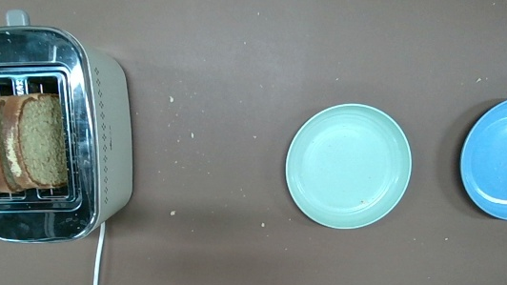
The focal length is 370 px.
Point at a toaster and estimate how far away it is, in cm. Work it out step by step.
Pixel: (18, 58)
Opposite edges: (36, 26), (55, 241)
Span in pixels = √((55 - 36)² + (241 - 26)²) = 216 px
Actual span ≈ 24.4 cm
Distance from the camera = focal length × actual span / span in pixels = 370 × 24.4 / 216 = 41.8 cm
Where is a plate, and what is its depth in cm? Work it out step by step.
Pixel: (349, 156)
Opposite edges: (286, 166), (411, 166)
Span in pixels = 411 - 286 = 125 px
Actual span ≈ 19.8 cm
Distance from the camera = focal length × actual span / span in pixels = 370 × 19.8 / 125 = 58.6 cm
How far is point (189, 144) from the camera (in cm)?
60.1
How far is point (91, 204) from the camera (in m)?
0.440
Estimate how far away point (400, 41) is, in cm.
57.1
